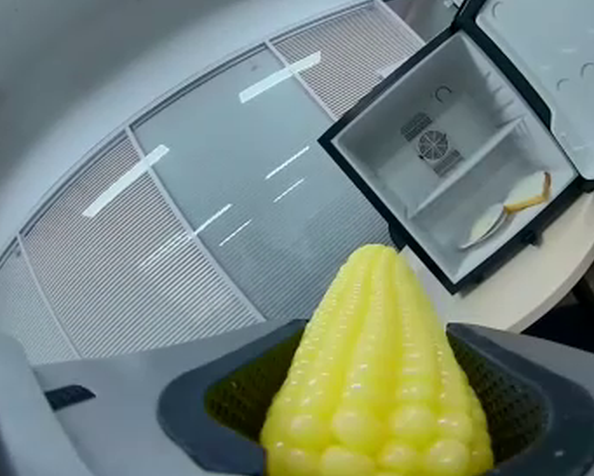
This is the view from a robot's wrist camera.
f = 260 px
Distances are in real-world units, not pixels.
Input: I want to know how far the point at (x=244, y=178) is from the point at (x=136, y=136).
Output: 0.81 meters
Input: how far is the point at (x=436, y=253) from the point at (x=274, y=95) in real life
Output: 1.59 meters
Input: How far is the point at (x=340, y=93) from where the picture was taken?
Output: 1.67 meters
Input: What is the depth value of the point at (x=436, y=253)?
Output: 0.52 meters
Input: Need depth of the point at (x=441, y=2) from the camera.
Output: 1.85 meters
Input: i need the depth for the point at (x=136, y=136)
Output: 1.64 meters
